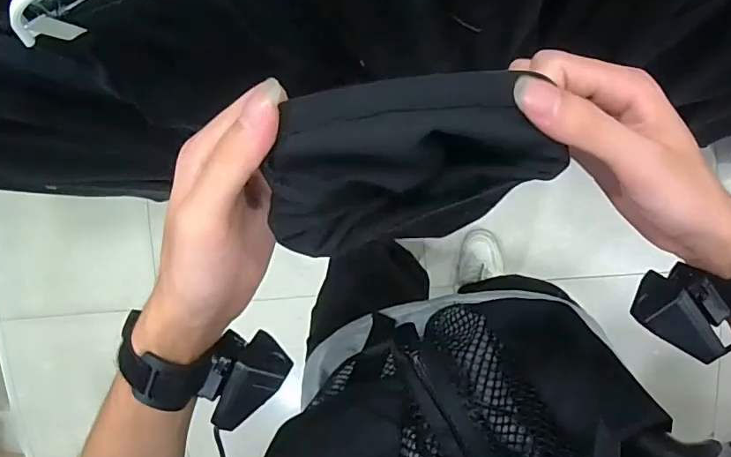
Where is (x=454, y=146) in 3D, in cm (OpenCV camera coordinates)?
(4.1, -3.9, 25.3)

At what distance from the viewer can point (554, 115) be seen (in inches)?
8.13

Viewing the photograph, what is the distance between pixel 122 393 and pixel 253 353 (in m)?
0.082

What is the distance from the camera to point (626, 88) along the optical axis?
0.739ft

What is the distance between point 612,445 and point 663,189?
140mm

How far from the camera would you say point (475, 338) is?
351 mm

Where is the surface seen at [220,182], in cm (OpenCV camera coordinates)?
(-6.0, -2.0, 21.9)

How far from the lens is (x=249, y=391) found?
297mm

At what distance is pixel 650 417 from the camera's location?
29.9cm

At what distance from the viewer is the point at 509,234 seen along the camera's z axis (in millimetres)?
1298

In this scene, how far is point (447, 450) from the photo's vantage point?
285 millimetres

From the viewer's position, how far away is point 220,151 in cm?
22.0

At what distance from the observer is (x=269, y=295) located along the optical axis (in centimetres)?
138.7

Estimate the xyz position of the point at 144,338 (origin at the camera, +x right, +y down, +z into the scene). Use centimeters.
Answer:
(-11.9, 5.5, 26.9)
